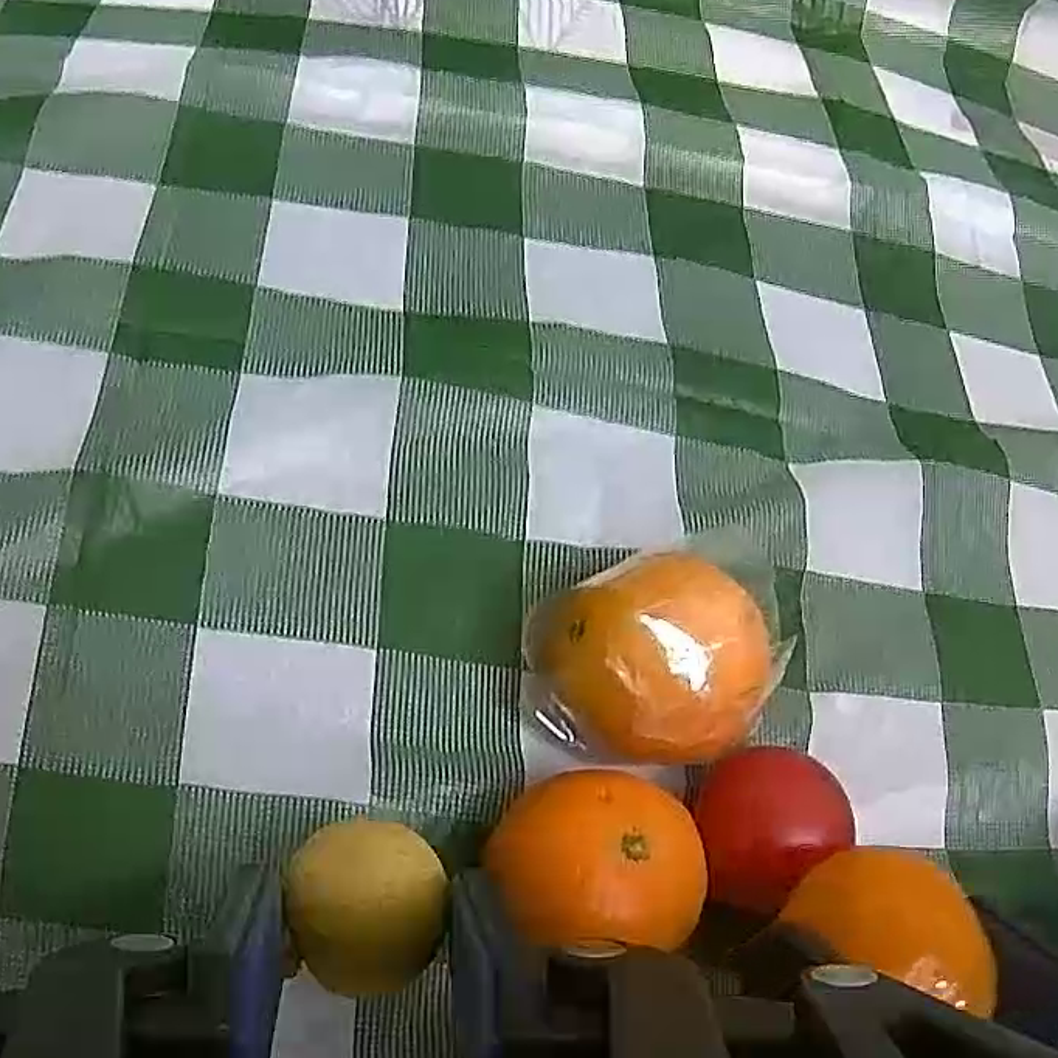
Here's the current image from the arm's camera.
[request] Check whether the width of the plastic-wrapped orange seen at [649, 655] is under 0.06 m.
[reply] Yes
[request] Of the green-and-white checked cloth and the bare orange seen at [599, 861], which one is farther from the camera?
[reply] green-and-white checked cloth
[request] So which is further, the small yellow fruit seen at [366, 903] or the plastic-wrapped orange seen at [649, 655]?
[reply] plastic-wrapped orange
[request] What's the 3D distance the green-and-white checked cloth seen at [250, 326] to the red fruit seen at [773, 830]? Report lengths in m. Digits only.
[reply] 0.147
